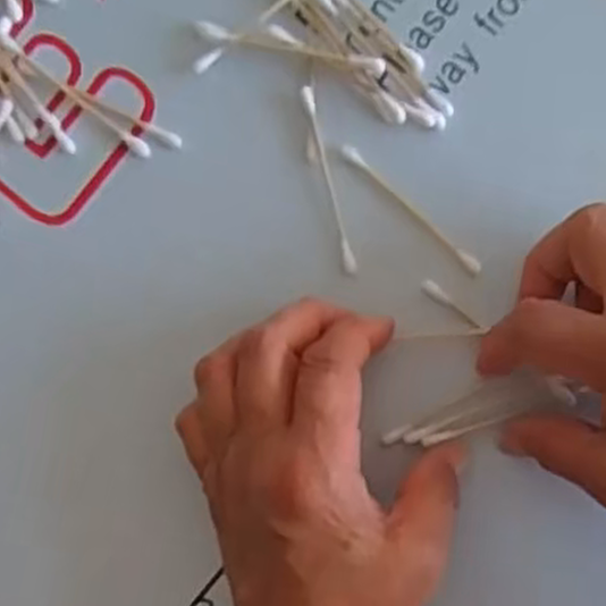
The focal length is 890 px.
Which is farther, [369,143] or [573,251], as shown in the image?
[369,143]

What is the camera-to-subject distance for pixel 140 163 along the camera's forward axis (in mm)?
376

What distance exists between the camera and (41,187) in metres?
0.380

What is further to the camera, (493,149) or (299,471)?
(493,149)

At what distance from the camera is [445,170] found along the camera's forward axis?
1.167 ft

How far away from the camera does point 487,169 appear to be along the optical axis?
1.164 ft

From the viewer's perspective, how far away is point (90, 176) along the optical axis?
0.380 m

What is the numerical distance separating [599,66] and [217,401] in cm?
19.5

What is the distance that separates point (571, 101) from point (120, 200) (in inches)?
7.19

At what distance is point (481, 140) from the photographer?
356 mm

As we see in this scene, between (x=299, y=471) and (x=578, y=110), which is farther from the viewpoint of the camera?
(x=578, y=110)

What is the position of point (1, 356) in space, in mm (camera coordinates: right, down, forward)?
(-122, 23, 380)

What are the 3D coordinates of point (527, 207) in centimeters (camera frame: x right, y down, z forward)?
(8.8, -3.7, 35.0)

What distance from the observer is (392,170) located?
1.174 ft

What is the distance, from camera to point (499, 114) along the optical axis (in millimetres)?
357

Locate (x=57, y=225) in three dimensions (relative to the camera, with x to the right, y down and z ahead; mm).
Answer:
(-97, -29, 379)

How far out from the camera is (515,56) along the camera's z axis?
35.8 centimetres

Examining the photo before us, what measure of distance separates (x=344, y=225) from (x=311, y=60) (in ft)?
0.212

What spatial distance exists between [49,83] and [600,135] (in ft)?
0.718

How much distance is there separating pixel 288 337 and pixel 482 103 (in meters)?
0.124

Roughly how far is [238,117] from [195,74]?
0.025 m
